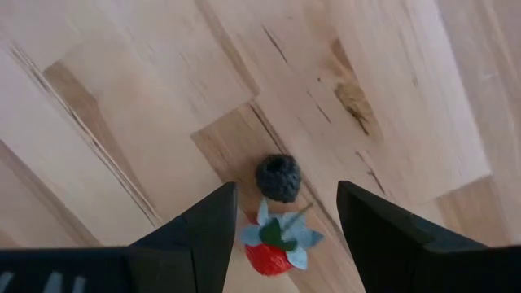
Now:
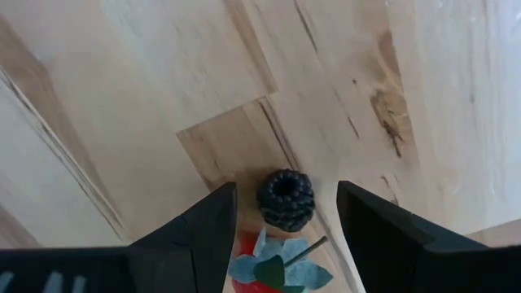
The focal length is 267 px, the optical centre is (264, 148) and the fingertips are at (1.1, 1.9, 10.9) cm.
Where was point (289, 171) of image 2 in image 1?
[279, 155]
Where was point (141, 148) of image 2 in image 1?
[165, 150]
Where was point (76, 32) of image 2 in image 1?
[114, 69]
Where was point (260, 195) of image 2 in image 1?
[258, 175]
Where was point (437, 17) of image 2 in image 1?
[372, 24]
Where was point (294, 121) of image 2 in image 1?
[277, 115]
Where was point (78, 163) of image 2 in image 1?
[120, 168]
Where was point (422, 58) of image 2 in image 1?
[367, 54]
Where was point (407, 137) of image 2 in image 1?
[370, 117]
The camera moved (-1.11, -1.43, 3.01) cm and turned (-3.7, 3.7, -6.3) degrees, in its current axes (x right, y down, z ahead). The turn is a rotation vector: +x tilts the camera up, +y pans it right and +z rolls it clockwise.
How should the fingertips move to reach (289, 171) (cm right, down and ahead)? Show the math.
Match in image 1: (279, 155)
Lens distortion: small
Without the rotation = (279, 155) rotated by (3.7, -3.7, 6.3) degrees = (262, 138)
Parallax in y = 138 - 171 = -33 px
Pixels from centre = 138 - 148 = -10 px
Depth = (focal length × move down - pixels from centre × move ahead) / parallax = (267 × (-1.43) - (-10) × 3.01) / (-33) = (-381.81 - (-30.1)) / (-33) = -351.71 / (-33) = 10.7 cm
Right of the camera = (x - centre x) × depth / focal length = (289 - 264) × 10.7 / 267 = 1.0 cm
Down from the camera = (y - centre y) × depth / focal length = (171 - 148) × 10.7 / 267 = 0.9 cm
From the fingertips = (right, down, depth) - fingertips = (1.0, 0.9, 10.7) - (1.1, 1.9, 10.9) = (-0.1, -1.0, -0.2) cm
Would closing now pinch that exact spot? yes
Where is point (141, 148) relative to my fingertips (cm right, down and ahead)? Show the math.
Match in image 1: (165, 150)
Lens distortion: small
Without the rotation = (165, 150) rotated by (3.7, -3.7, 6.3) degrees = (146, 120)
Parallax in y = 120 - 148 = -28 px
Pixels from centre = 120 - 148 = -28 px
Depth = (focal length × move down - pixels from centre × move ahead) / parallax = (267 × (-1.43) - (-28) × 3.01) / (-28) = (-381.81 - (-84.28)) / (-28) = -297.53 / (-28) = 10.6 cm
Right of the camera = (x - centre x) × depth / focal length = (141 - 264) × 10.6 / 267 = -4.9 cm
Down from the camera = (y - centre y) × depth / focal length = (148 - 148) × 10.6 / 267 = 0.0 cm
From the fingertips = (right, down, depth) - fingertips = (-4.9, 0.0, 10.6) - (1.1, 1.9, 10.9) = (-6.0, -1.9, -0.3) cm
Would closing now pinch that exact spot? no
